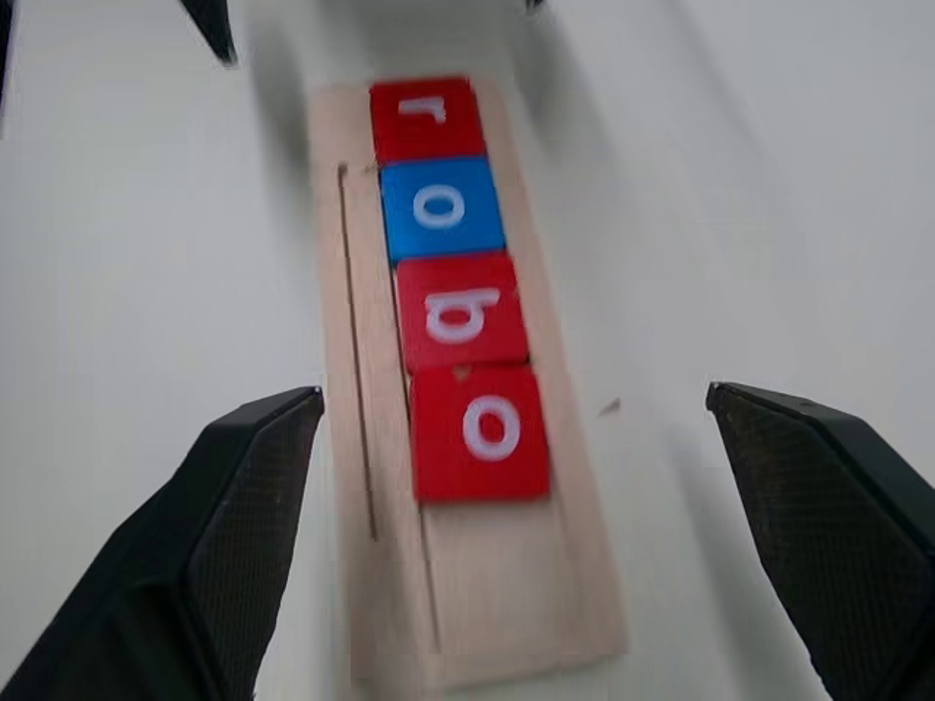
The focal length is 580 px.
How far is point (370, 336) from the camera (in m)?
0.134
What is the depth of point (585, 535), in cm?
12.2
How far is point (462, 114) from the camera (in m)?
0.152
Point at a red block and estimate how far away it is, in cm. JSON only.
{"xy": [478, 430], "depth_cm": 12.1}
